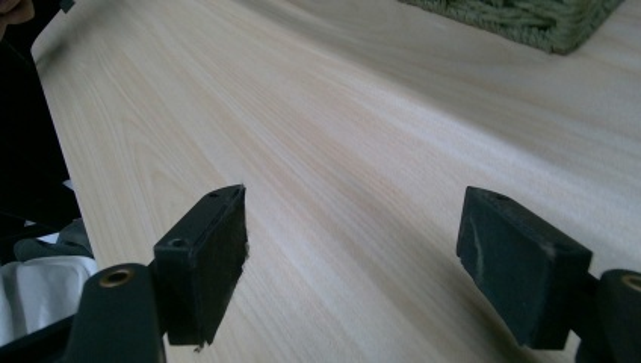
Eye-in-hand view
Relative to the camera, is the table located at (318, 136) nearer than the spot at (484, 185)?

no

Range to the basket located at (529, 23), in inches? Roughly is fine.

about 5 inches

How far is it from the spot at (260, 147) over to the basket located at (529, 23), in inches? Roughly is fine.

about 6 inches

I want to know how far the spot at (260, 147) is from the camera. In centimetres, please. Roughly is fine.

about 19 centimetres

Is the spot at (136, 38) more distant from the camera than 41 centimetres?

no

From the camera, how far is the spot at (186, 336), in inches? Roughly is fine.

about 3 inches

